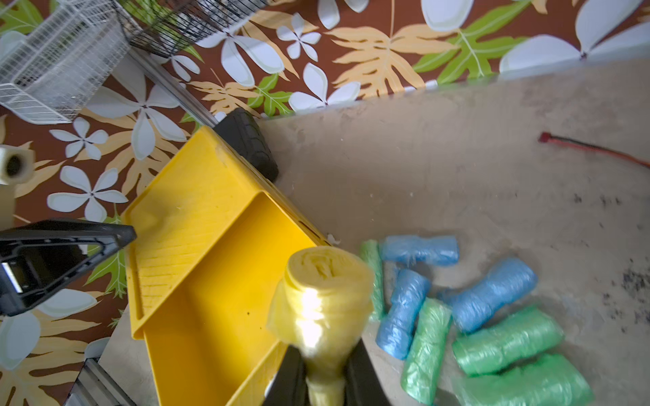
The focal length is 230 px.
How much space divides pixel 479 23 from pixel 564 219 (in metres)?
0.32

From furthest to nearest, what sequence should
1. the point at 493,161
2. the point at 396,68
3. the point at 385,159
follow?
the point at 396,68
the point at 385,159
the point at 493,161

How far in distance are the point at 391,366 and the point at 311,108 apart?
0.60 metres

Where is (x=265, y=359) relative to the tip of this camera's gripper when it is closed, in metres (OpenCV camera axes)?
(-0.042, 0.053, 0.067)

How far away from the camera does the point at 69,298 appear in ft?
1.82

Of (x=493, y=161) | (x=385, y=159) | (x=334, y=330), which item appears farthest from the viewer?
(x=385, y=159)

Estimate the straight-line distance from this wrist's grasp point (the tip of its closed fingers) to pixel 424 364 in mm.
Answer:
247

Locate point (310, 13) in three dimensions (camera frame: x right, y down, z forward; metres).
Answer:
(-0.026, -0.346, 0.446)

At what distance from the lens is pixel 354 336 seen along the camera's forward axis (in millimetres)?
78

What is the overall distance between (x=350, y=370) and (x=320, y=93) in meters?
0.63

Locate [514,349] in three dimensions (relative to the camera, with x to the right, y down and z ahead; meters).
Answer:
(0.205, 0.147, 0.244)

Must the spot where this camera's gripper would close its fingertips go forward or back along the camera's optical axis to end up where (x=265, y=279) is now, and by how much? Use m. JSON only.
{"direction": "forward", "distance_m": 0.175}

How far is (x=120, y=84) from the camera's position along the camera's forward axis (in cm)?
62.9

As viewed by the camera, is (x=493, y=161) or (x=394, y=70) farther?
(x=394, y=70)

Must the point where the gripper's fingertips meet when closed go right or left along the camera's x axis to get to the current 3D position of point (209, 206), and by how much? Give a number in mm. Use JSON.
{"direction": "left", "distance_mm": 133}

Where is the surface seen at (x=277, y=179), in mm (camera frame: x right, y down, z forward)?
(-115, -53, 569)

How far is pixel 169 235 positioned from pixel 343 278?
0.27 meters

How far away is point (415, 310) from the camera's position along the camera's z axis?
0.985 ft

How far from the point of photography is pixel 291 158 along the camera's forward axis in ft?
1.90

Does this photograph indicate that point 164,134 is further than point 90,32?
Yes

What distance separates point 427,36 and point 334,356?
52.2 cm

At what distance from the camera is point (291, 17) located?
46.4 centimetres

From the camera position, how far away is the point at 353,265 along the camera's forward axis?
92mm

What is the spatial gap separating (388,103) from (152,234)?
1.628 ft

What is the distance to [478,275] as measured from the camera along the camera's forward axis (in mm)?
309

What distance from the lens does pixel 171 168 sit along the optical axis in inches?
13.56

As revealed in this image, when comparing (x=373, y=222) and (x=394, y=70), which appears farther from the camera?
(x=394, y=70)
